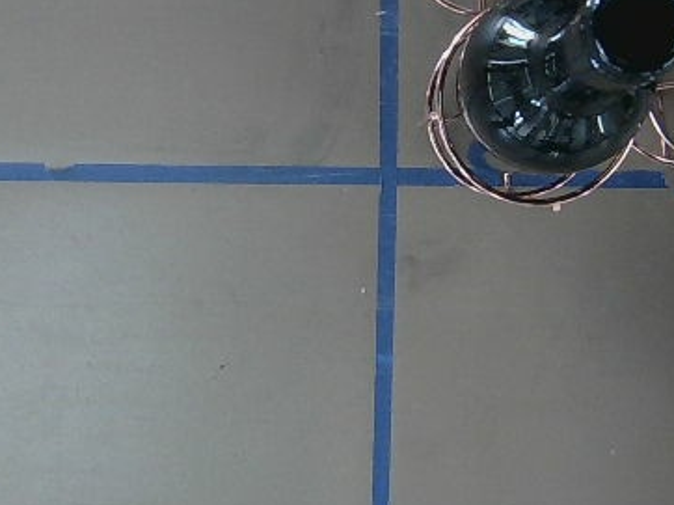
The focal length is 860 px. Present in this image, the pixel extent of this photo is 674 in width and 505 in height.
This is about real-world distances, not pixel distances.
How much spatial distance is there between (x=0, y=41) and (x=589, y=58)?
1.191ft

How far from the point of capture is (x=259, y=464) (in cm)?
50.2

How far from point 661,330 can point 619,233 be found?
61 millimetres

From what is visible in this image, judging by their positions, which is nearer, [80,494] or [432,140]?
[432,140]

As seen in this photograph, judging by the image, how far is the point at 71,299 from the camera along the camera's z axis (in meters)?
0.494

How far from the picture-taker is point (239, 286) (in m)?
0.489

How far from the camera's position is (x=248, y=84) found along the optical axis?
474mm

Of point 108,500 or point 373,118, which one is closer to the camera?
point 373,118

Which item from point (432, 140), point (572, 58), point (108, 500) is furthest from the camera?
point (108, 500)

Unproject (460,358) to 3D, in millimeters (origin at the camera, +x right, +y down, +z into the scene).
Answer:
(71, 61, 488)

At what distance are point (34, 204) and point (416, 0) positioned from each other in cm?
23.9

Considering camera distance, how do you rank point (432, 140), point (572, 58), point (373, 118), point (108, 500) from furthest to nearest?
point (108, 500), point (373, 118), point (432, 140), point (572, 58)

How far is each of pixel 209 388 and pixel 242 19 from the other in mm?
207

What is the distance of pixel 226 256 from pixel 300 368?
3.01 inches

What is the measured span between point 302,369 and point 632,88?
30.4 centimetres

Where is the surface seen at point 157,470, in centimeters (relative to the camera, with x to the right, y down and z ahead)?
(-10.4, 12.7, 50.5)

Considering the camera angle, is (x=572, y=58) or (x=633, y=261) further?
(x=633, y=261)

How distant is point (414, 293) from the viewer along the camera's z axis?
48.5 centimetres

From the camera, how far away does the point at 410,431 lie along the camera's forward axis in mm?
495

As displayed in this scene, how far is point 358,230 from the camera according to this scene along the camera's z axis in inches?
18.96

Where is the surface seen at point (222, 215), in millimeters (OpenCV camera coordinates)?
(-64, -21, 484)

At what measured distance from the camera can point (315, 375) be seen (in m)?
0.493

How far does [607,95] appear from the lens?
28.3cm
